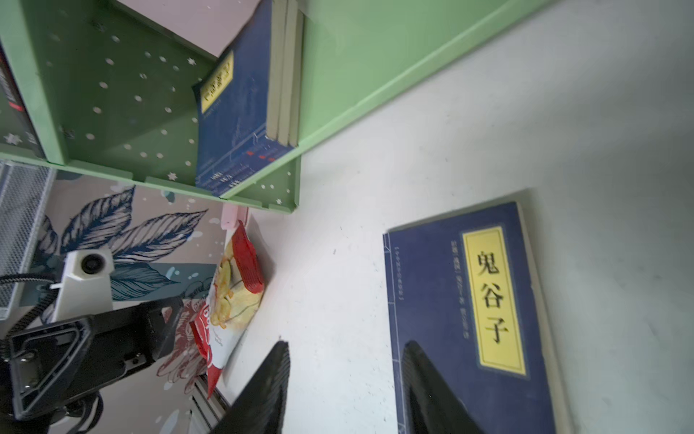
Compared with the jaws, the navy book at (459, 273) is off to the right.
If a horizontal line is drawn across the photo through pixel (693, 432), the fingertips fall above it.
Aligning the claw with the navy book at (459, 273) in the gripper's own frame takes 9.5 centimetres to the right and 4.4 centimetres down.
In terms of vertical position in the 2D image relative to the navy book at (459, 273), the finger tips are further down.
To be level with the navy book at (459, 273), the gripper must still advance 9.6 centimetres.
